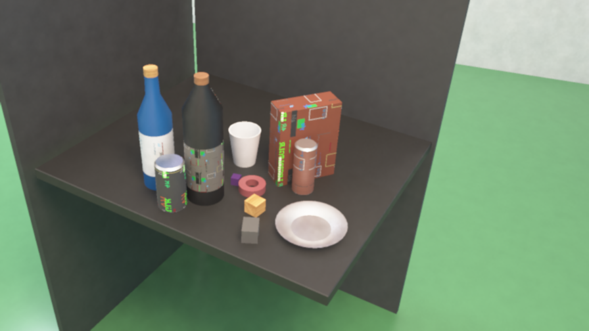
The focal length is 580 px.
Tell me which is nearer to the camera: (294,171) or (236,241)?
(236,241)

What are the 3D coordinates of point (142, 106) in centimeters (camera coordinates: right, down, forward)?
(-33.6, -13.0, 128.4)

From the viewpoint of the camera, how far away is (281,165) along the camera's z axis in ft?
4.568

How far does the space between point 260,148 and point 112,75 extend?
1.533ft

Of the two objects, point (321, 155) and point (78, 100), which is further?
point (78, 100)

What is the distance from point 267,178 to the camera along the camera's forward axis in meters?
1.452

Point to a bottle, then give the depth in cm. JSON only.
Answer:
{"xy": [154, 126], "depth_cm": 128.6}

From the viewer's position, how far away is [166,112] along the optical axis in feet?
4.251

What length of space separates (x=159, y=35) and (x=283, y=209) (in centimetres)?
74.8

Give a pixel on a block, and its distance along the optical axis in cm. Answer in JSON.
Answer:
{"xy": [250, 230], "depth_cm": 123.6}

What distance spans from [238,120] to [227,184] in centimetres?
31.1

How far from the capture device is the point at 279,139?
4.426 feet

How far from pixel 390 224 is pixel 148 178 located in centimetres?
82.5

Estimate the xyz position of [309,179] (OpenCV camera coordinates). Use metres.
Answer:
(0.035, 0.033, 1.374)

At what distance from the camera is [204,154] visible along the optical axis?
126.8 cm

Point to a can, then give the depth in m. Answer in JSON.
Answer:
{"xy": [170, 182], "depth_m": 1.269}

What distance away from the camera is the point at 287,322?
77.94 inches

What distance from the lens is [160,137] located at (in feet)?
4.287

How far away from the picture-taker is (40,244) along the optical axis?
1582 mm

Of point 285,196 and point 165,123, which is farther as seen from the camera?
point 285,196
